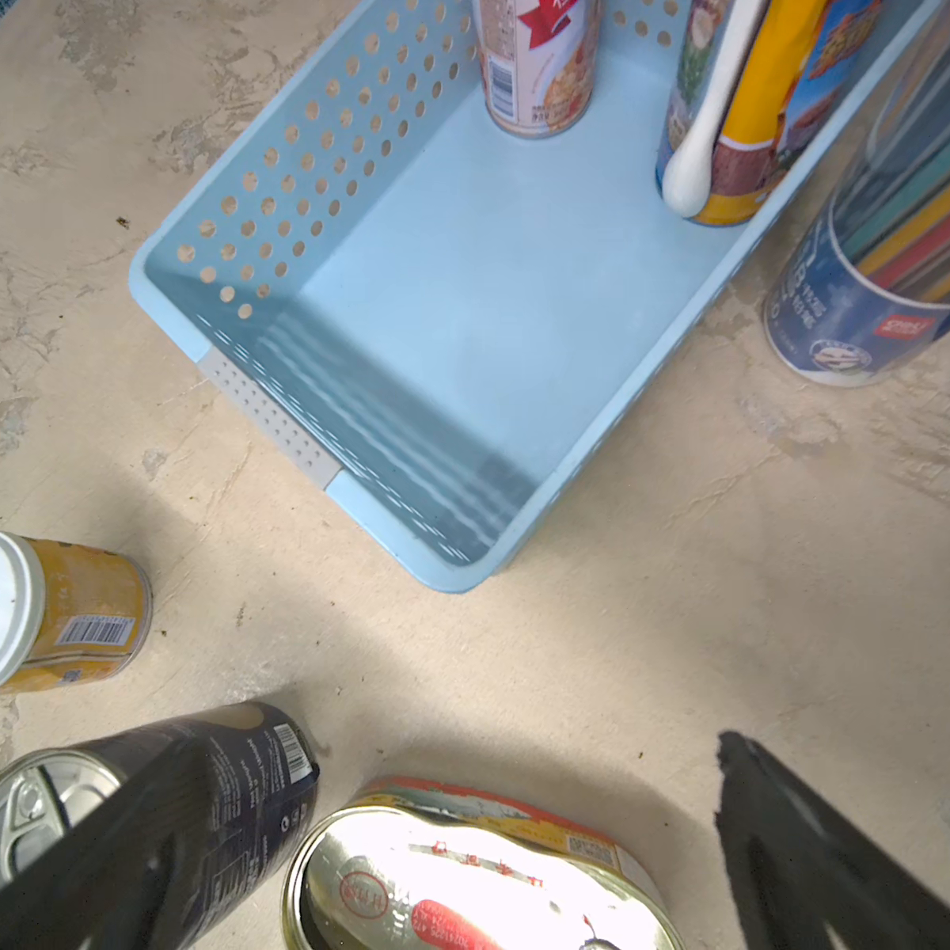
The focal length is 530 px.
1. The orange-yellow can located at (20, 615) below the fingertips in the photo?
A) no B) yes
A
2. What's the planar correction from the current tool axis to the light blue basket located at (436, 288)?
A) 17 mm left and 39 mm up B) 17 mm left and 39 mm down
A
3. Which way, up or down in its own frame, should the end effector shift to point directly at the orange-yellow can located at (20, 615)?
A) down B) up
A
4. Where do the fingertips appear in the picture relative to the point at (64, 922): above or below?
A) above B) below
A
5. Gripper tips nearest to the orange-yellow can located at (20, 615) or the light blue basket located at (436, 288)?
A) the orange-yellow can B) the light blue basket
A
